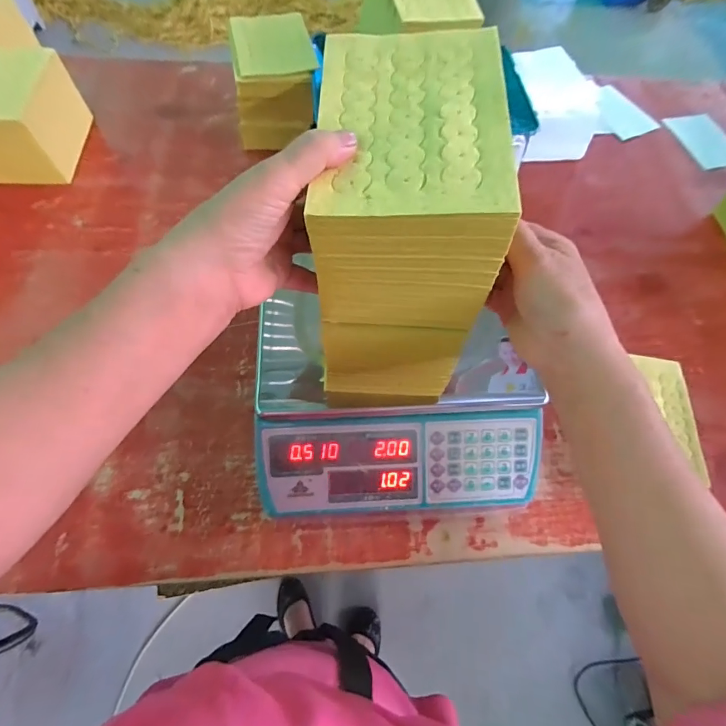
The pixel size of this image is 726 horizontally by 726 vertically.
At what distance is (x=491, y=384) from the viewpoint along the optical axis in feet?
1.375

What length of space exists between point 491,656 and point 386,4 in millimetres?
1476

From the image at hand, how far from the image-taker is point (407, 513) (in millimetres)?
458

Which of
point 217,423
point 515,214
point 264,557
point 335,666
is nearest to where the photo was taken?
point 515,214

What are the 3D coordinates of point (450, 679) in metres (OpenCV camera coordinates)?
(0.241, 0.875, 1.132)

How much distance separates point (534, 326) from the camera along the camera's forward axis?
0.275 metres

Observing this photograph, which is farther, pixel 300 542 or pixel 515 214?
pixel 300 542

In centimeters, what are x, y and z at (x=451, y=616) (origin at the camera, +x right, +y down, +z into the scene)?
(26.0, 74.6, 120.8)

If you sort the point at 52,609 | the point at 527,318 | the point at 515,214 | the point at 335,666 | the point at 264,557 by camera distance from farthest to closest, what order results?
the point at 52,609
the point at 264,557
the point at 335,666
the point at 527,318
the point at 515,214

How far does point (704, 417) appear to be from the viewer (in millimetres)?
532

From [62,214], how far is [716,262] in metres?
1.006

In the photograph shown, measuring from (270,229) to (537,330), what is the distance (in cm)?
18.2

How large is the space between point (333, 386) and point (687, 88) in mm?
989

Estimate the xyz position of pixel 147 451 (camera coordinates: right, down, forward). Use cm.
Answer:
(-24.3, 10.0, 46.3)

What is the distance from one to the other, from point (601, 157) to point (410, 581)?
1174 mm

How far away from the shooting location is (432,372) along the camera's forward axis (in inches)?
15.01

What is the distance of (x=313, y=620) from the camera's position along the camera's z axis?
3.584ft

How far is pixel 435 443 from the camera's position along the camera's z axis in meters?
0.426

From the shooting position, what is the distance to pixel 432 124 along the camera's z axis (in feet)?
0.817

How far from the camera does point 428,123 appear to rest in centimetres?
25.0

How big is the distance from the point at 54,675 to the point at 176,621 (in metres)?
0.301

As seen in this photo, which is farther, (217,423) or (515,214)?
(217,423)

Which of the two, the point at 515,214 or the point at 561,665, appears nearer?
the point at 515,214
